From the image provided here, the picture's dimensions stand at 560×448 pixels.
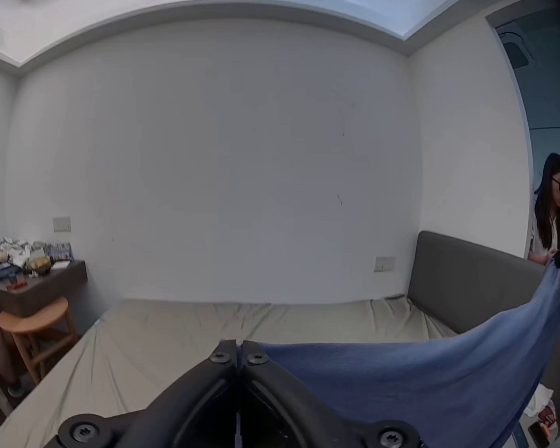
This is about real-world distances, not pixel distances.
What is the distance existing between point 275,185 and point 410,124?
3.613 ft

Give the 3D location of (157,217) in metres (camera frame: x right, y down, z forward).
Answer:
(-0.679, -0.044, 1.116)

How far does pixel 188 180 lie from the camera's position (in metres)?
1.13

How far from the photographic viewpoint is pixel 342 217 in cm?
131.8

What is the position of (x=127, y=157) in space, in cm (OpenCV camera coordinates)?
(-84.9, -40.5, 103.9)

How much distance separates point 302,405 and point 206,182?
120.0 cm

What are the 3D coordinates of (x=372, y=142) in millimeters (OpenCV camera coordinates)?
(600, -519, 1305)

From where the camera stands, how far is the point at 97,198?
1022 mm

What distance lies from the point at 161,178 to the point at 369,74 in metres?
1.51

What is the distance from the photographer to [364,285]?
4.607ft

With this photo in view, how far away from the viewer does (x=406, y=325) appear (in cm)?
108.2

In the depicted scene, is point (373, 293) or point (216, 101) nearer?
point (216, 101)

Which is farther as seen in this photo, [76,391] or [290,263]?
[290,263]

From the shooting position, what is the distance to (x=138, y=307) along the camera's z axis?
1.05 metres

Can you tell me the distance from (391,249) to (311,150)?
2.741 feet

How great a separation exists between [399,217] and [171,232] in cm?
144.8

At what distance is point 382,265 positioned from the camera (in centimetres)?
141.4

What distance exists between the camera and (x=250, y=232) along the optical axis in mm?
1224

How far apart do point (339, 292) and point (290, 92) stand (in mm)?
1257

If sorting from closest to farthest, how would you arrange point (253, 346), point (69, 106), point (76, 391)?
point (253, 346), point (76, 391), point (69, 106)

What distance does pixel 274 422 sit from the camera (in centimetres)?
5.6

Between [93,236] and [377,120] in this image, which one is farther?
[377,120]

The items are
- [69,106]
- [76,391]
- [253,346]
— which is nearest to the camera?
[253,346]
